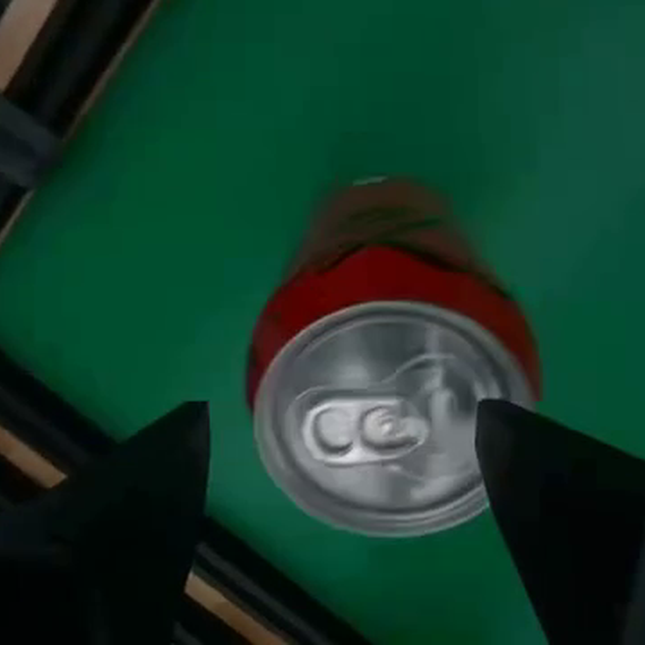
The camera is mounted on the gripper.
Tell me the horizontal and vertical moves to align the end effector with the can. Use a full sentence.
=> In the plane normal to the approach direction, the tool must move to align with the can by 1.2 centimeters right and 1.3 centimeters up.
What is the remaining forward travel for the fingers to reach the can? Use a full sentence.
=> To be level with the can, the gripper must still advance 1.2 centimeters.
